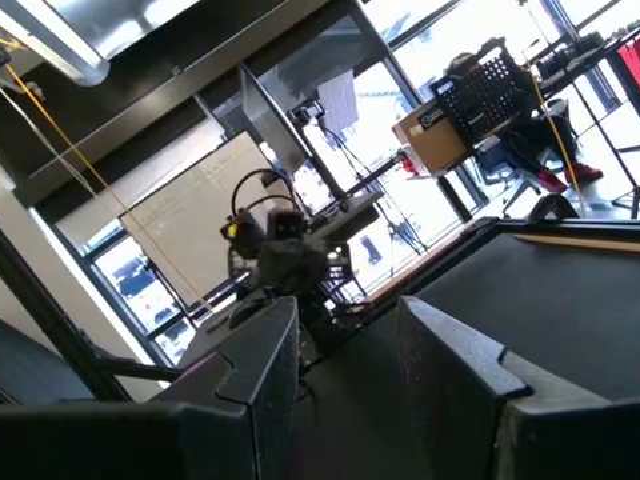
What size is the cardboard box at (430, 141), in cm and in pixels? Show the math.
Physical size ≈ 38.4 cm
Edge pixels: (413, 112), (449, 171)
Apparent size = √((449 - 413)² + (171 - 112)²) = 69 px
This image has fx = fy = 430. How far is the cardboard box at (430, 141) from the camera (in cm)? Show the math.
Distance from the camera = focal length × physical size / apparent size = 430 × 38.4 / 69 = 239.3 cm
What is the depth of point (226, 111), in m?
3.663
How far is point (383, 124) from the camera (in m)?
3.775
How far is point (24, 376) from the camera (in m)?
2.820
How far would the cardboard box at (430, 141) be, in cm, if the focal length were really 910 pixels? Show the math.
Distance from the camera = focal length × physical size / apparent size = 910 × 38.4 / 69 = 506.4 cm
